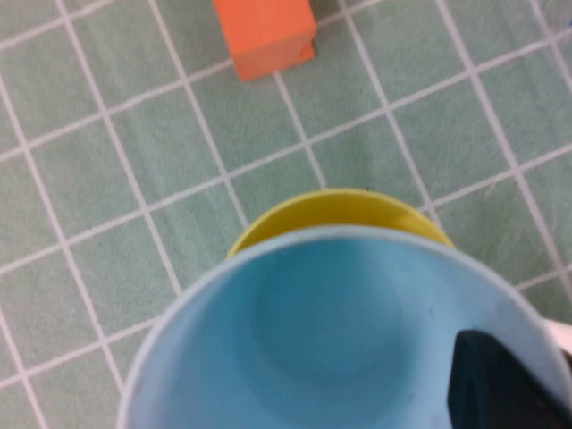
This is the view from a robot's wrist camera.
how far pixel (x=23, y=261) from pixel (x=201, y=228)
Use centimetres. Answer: 8.4 cm
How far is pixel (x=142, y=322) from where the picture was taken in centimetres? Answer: 25.0 cm
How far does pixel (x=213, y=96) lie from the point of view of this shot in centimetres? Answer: 25.5 cm
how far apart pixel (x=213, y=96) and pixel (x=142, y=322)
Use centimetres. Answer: 11.1 cm
